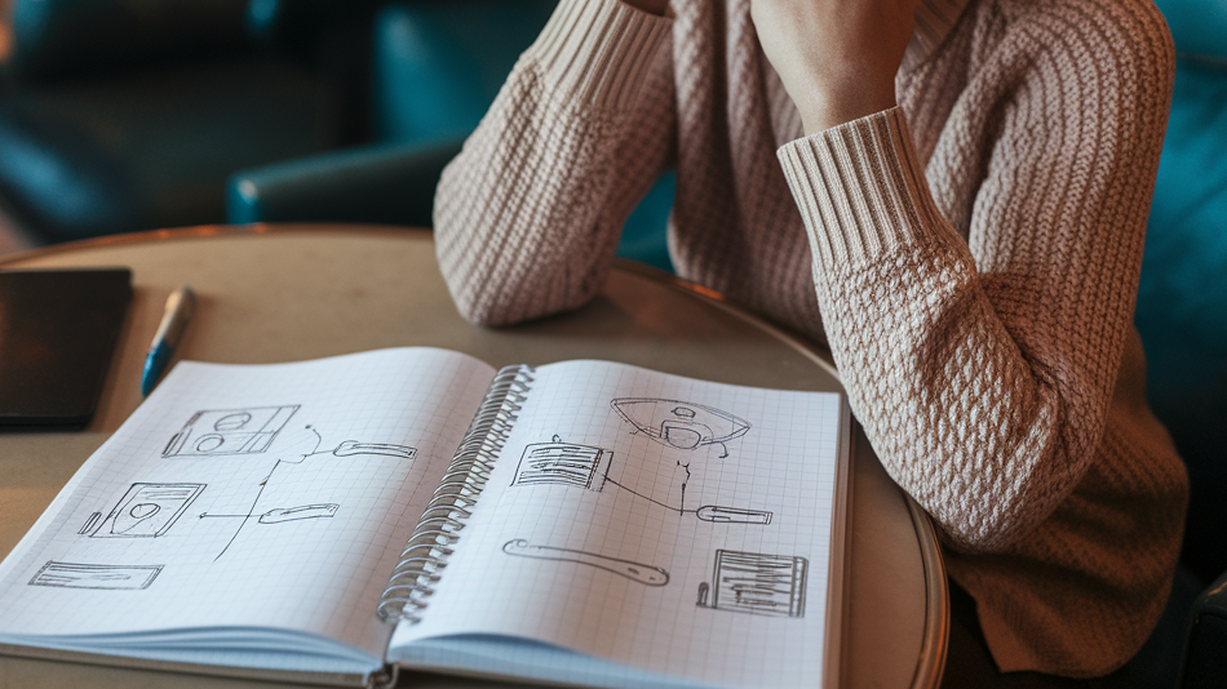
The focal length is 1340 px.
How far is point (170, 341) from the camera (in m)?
0.913
